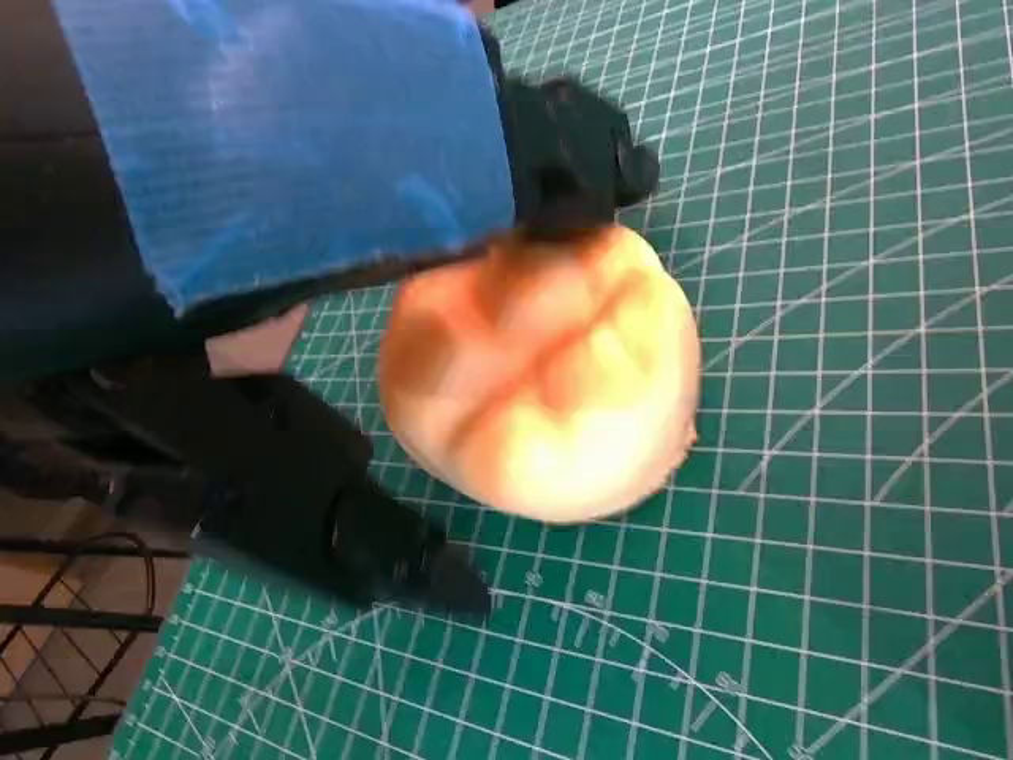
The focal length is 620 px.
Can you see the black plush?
No
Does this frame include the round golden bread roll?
Yes
